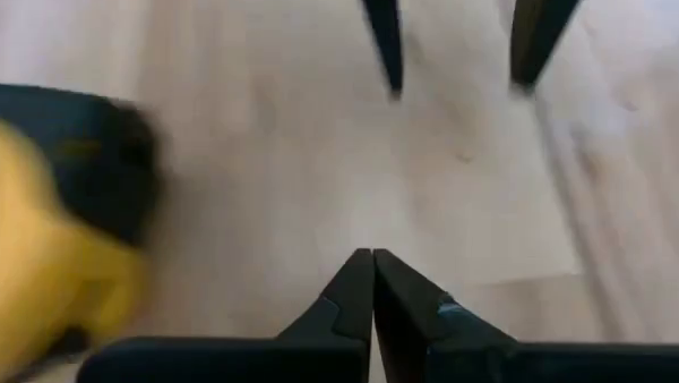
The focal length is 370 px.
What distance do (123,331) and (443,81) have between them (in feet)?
0.522

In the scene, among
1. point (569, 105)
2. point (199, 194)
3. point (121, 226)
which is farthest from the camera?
point (569, 105)

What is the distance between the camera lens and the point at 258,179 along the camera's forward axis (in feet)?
0.445

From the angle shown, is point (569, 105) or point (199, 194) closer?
point (199, 194)

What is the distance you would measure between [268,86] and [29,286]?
105mm

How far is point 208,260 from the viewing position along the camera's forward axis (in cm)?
12.2

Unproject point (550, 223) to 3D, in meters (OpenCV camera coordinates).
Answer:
(0.085, 0.013, 0.146)

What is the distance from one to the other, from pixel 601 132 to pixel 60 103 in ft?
0.689

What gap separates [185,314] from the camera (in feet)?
0.375

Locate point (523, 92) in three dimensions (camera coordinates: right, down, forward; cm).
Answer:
(8.6, -4.6, 17.1)

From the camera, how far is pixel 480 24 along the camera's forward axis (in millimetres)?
184

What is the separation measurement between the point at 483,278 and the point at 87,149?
134 millimetres

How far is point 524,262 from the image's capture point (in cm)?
13.8

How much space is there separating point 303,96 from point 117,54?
79 mm

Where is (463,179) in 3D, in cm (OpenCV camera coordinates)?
(5.1, -0.5, 14.8)

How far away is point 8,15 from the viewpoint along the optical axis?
5.77 inches

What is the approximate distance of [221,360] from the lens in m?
0.033

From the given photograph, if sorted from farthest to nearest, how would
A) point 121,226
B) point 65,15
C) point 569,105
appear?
point 569,105, point 65,15, point 121,226

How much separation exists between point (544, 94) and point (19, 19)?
232mm

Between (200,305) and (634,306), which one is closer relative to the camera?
(200,305)

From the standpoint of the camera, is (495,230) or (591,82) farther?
(591,82)

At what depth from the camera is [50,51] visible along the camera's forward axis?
143 millimetres

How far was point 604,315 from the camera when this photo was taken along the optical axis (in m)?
0.134
